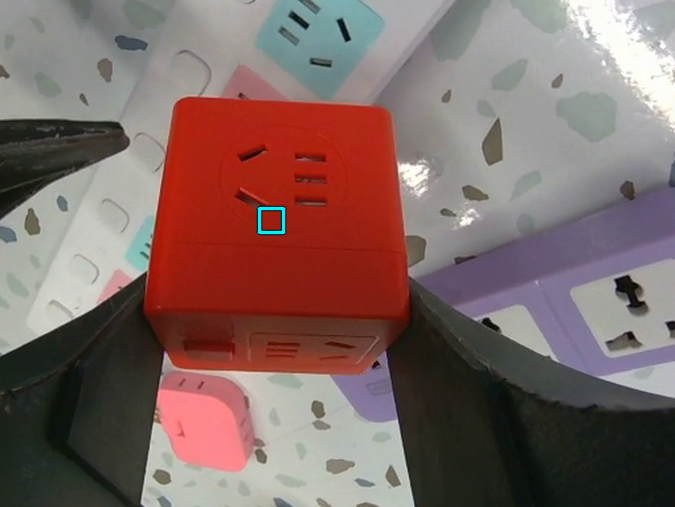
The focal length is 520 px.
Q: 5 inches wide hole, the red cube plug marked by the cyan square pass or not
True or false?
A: true
